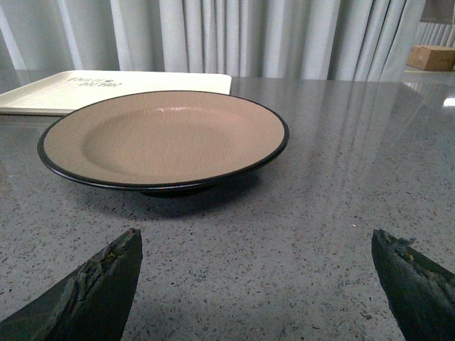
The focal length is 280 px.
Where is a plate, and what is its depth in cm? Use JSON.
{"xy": [164, 136], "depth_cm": 31.3}
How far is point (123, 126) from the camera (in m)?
0.306
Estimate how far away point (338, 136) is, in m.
0.382
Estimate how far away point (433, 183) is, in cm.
27.9
